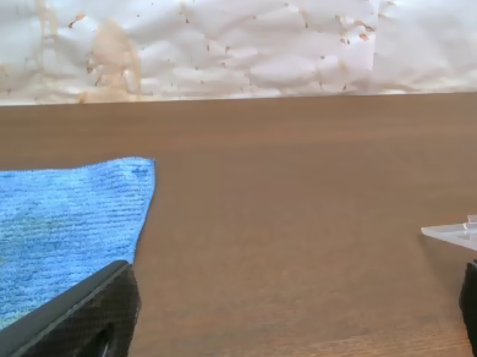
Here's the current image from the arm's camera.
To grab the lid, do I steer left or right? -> right
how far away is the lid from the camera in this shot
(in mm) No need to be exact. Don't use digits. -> three hundred sixty-eight millimetres
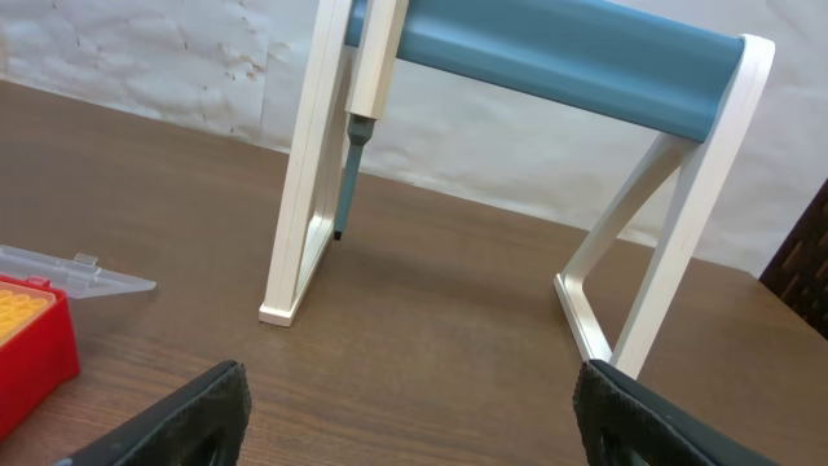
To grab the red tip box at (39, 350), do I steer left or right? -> left
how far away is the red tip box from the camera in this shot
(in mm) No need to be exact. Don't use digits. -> two hundred twenty-six millimetres
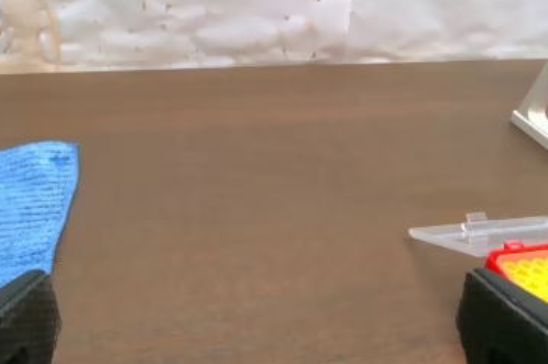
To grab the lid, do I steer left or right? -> right
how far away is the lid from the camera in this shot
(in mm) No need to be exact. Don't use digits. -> three hundred sixty-seven millimetres
